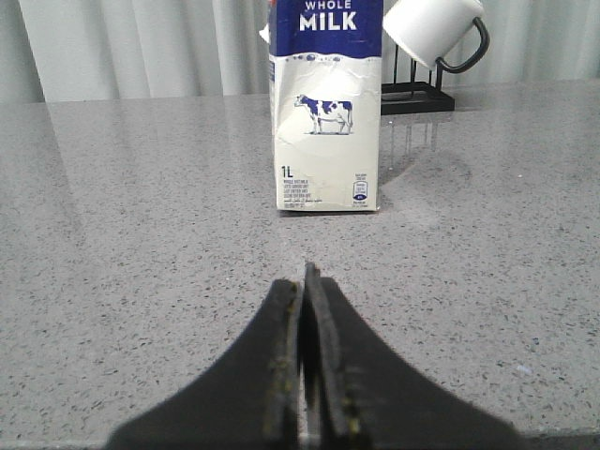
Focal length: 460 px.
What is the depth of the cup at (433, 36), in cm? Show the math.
True size ≈ 11.0 cm
Edges: (390, 36), (488, 36)
Size in pixels = 488 - 390 = 98 px
Depth = focal length * true size / size in pixels = 460 * 11.0 / 98 = 51.6 cm
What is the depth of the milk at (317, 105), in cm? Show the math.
True size ≈ 7.2 cm
Edges: (271, 105), (380, 105)
Size in pixels = 380 - 271 = 109 px
Depth = focal length * true size / size in pixels = 460 * 7.2 / 109 = 30.4 cm
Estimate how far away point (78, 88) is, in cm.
74.5
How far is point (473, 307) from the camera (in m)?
0.237
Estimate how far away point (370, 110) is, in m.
0.304
